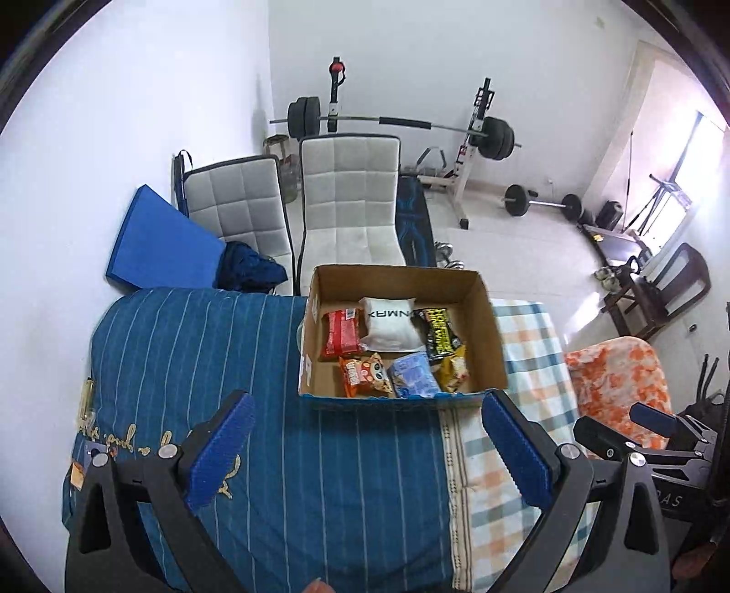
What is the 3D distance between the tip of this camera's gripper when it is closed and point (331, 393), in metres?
0.386

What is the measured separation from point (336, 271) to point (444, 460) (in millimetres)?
409

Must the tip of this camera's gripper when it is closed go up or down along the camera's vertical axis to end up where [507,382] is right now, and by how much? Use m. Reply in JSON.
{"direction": "down", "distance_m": 0.085}

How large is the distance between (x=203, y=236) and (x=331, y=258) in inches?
19.93

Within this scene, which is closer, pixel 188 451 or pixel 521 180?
pixel 188 451

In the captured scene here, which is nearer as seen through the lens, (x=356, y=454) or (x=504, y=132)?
(x=356, y=454)

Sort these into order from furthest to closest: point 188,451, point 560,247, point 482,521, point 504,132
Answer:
point 560,247, point 504,132, point 482,521, point 188,451

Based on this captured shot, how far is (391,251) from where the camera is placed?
45.23 inches

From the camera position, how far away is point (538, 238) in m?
2.151

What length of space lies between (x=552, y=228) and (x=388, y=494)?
283.1 centimetres

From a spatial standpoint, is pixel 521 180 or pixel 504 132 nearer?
pixel 504 132

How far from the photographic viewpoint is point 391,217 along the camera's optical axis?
1.197 m

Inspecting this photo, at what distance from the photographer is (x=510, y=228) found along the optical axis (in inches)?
84.75

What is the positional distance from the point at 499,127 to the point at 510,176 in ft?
3.030

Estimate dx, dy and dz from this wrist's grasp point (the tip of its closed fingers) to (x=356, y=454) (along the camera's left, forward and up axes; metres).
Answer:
(0.020, 0.305, -0.214)

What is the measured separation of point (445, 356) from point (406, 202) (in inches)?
58.06

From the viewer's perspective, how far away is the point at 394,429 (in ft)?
1.525

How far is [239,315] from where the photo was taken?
563 mm

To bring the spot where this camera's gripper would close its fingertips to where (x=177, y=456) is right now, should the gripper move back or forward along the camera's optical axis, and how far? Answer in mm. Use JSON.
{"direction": "back", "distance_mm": 60}

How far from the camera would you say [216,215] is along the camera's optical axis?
90.1 cm

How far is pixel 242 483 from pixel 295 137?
1.776m

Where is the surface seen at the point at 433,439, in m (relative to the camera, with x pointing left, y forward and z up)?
(-0.117, 0.456, -0.234)

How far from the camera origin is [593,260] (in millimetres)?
2123

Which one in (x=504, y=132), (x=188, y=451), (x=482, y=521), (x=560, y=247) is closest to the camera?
(x=188, y=451)

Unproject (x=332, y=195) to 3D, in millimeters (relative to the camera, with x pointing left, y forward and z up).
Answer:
(146, 1089, 460)

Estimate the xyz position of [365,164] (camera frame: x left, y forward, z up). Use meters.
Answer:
(0.011, 1.006, 0.563)

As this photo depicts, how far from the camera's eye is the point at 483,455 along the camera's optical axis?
0.438 metres
